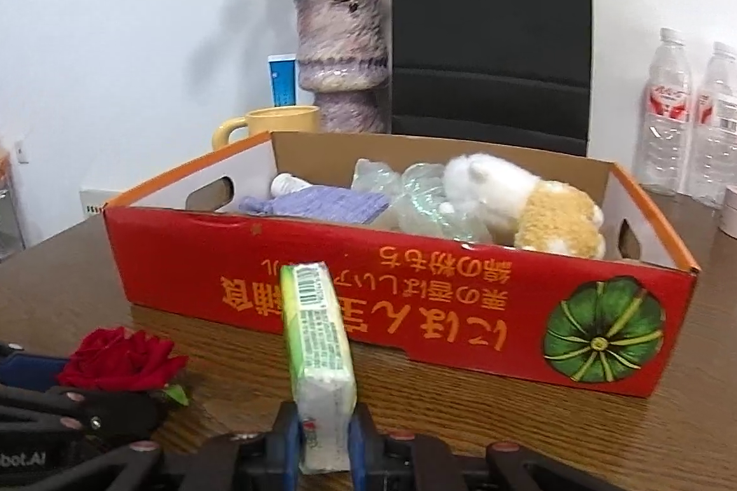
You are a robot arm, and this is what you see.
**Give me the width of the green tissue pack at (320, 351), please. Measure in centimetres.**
1.7 cm

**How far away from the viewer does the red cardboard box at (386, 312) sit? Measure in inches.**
9.0 in

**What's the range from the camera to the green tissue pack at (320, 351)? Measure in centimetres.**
13.2 cm

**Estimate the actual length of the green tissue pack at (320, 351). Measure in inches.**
2.8 in

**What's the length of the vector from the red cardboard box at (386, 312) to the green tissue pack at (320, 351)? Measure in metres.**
0.103 m

